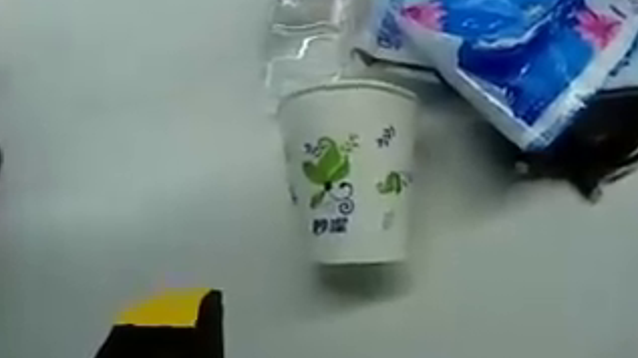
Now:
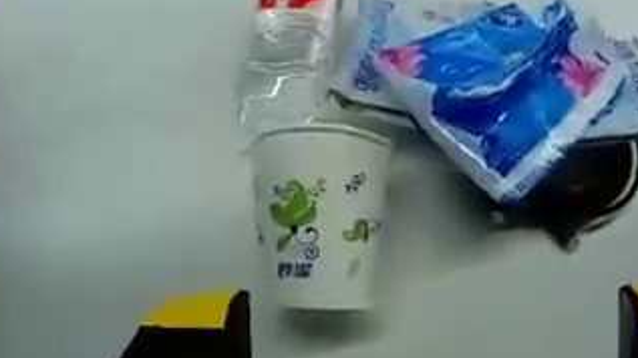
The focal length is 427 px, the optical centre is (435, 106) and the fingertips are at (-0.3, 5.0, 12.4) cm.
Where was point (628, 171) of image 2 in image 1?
out of view
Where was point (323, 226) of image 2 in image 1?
[356, 180]
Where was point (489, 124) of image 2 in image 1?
[513, 76]
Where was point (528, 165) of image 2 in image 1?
[552, 114]
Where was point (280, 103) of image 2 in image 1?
[306, 64]
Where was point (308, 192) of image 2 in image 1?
[341, 147]
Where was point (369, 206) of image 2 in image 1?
[400, 159]
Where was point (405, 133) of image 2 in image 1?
[430, 88]
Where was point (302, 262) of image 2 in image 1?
[338, 217]
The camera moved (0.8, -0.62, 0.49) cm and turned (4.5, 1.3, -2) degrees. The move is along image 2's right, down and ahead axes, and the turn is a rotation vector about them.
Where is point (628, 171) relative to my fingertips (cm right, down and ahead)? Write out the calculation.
Match in image 1: out of view, so can't triangulate
Depth ≈ 26.2 cm
Right of the camera ≈ 13.0 cm
Down from the camera ≈ 4.4 cm
From the fingertips = (right, down, depth) - fingertips = (13.0, 4.4, 26.2) - (-0.3, 5.0, 12.4) = (13.3, -0.6, 13.8) cm
Is that point where the fingertips would close? no
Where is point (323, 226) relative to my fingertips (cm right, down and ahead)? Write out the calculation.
Match in image 1: (356, 180)
Lens distortion: too large to triangulate
Depth ≈ 17.1 cm
Right of the camera ≈ -4.7 cm
Down from the camera ≈ 5.1 cm
From the fingertips = (right, down, depth) - fingertips = (-4.7, 5.1, 17.1) - (-0.3, 5.0, 12.4) = (-4.4, 0.1, 4.7) cm
Is that point where the fingertips would close? no
